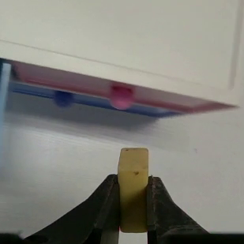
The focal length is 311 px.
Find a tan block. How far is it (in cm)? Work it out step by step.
Position in the image: (133, 185)
Edges: (133, 148), (133, 232)
Size in pixels = 232 - 148 = 84 px
Physical size ≈ 3.8 cm
Depth = focal length * physical size / size in pixels = 311 * 3.8 / 84 = 14.1 cm
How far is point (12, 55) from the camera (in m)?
0.172
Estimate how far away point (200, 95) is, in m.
0.208
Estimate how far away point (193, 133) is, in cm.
38.6
